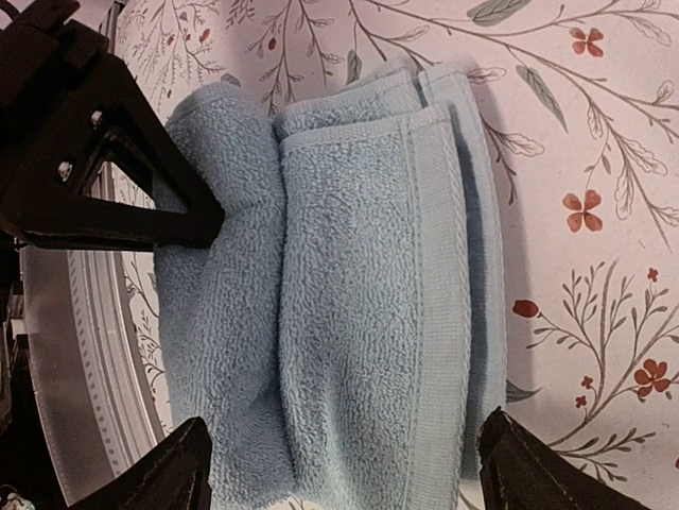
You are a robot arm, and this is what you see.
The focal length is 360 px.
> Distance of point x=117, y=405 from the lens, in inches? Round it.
10 in
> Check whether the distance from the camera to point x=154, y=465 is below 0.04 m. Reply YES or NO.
NO
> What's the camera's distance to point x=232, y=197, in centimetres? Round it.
13 cm
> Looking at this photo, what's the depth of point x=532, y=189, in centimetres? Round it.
10 cm
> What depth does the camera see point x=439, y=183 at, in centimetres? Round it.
11 cm
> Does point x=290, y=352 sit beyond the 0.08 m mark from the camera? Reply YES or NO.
YES
